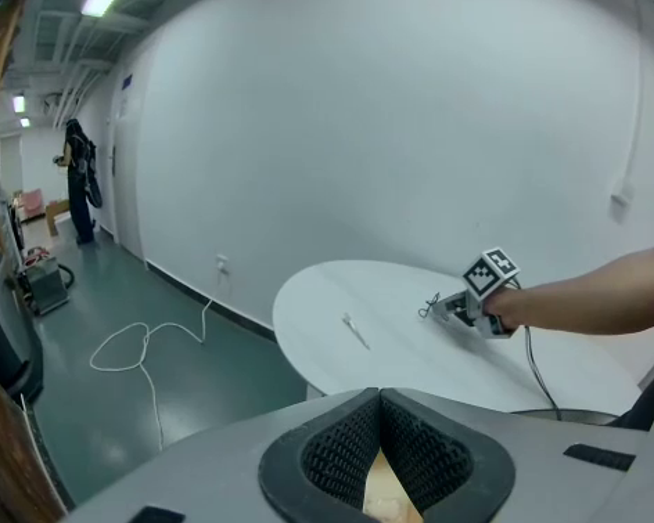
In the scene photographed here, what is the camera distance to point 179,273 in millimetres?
1597

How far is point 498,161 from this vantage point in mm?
539

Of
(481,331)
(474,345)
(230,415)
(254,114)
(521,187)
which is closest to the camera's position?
(481,331)

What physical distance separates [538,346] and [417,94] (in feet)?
2.981

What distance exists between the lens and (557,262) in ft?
1.628

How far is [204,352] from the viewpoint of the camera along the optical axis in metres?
1.142

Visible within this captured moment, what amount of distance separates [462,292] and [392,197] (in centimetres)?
49.5

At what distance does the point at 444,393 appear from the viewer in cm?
25.0

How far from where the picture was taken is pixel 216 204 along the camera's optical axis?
1.184 metres

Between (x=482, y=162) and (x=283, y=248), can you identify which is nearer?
(x=482, y=162)

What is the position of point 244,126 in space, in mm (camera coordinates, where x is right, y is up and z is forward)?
(-426, 667, 967)

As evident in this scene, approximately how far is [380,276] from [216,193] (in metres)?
1.056

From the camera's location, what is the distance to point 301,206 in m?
0.939

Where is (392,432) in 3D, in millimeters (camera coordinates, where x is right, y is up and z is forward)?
(28, -82, 78)

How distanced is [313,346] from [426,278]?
0.486 m

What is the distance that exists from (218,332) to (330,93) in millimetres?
1445

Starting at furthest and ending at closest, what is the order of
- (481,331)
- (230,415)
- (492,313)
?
(230,415), (481,331), (492,313)

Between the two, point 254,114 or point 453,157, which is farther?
point 254,114

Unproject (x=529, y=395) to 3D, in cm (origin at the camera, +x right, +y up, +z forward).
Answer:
(36.7, -24.6, 22.5)

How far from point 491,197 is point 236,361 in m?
1.466

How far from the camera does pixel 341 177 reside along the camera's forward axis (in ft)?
2.693

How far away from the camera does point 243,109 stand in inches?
37.33

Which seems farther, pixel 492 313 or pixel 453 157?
pixel 453 157
